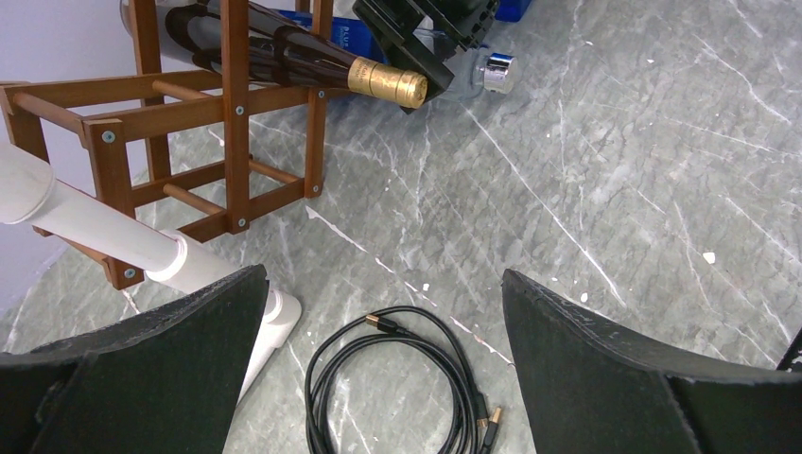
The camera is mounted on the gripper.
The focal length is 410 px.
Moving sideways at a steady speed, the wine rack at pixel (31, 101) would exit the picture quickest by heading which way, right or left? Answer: left
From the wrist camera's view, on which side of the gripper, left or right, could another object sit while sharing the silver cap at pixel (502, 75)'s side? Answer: right
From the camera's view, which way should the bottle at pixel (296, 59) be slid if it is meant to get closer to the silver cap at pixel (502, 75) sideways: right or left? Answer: right
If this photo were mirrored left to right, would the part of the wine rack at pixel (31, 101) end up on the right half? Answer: yes
